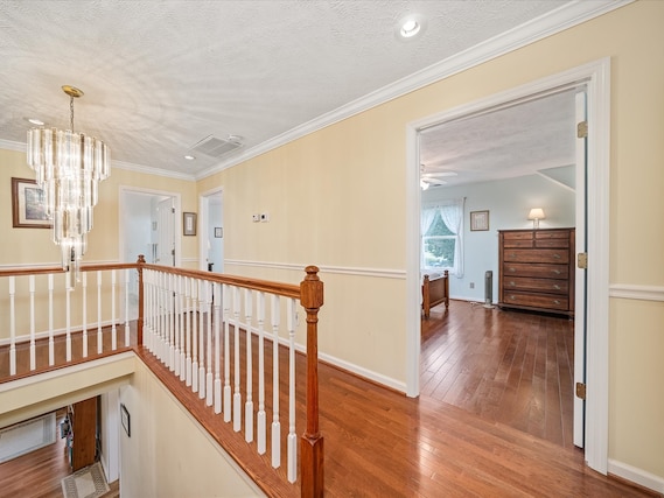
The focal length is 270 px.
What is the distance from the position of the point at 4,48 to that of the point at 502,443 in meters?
3.99

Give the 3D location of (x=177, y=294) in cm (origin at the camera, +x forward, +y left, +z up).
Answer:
(222, 130, -38)

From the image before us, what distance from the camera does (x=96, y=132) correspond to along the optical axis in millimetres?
2916

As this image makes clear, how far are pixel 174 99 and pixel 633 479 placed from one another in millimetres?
3917

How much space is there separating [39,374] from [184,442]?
1.55 meters

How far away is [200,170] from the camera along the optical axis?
453 cm

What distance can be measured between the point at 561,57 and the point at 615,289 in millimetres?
1324

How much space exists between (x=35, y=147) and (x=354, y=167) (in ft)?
8.39

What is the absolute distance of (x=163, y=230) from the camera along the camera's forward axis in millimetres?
4851

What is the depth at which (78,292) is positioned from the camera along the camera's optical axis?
353 cm

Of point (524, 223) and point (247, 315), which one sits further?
point (524, 223)

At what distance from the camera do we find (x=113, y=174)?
390 centimetres

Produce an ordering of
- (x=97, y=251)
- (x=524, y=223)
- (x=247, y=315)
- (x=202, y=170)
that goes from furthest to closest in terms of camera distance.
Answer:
(x=524, y=223), (x=202, y=170), (x=97, y=251), (x=247, y=315)

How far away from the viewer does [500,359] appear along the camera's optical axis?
2.97 meters

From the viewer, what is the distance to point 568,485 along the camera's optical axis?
143 cm

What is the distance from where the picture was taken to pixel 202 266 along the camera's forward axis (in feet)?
15.4

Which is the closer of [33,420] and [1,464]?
[1,464]

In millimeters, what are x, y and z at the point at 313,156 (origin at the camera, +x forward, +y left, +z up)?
(2924, 214, 990)

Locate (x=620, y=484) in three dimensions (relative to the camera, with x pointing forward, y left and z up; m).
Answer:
(1.45, -1.43, -1.17)

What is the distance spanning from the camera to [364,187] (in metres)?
2.50

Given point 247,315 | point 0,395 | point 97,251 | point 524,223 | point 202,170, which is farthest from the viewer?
point 524,223

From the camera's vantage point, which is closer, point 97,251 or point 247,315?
point 247,315

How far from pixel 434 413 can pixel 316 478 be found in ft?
3.90
